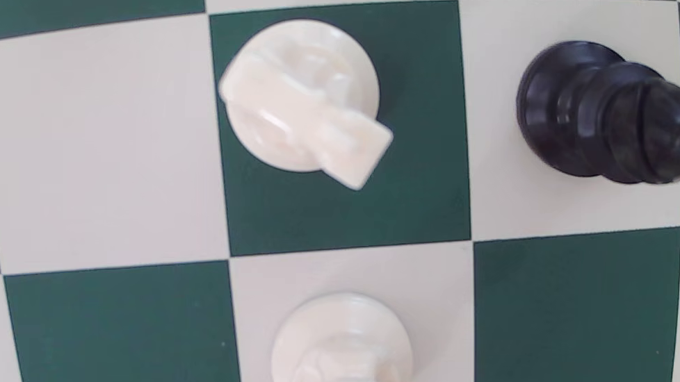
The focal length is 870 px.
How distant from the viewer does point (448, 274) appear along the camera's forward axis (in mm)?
131

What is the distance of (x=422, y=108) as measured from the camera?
0.126 meters

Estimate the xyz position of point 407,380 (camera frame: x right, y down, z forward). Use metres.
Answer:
(0.011, 0.030, 0.133)

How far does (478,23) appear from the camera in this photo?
12.4 centimetres

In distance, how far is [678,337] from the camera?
0.136 m

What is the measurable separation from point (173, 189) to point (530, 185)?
0.177ft

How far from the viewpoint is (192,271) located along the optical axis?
0.423 ft

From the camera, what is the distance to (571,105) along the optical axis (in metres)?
0.112

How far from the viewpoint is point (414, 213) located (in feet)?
0.424

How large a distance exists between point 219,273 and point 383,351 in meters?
0.028

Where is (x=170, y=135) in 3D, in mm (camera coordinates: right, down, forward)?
(-25, -8, 125)

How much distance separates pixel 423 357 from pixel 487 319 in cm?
1.2

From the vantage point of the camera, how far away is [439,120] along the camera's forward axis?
0.127 metres

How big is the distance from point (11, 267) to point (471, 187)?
2.85 inches

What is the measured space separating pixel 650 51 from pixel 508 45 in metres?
0.024

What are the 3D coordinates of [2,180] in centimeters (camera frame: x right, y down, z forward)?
(-5.2, -0.2, 12.4)

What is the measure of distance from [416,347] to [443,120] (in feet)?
0.118

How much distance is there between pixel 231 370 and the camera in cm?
13.2
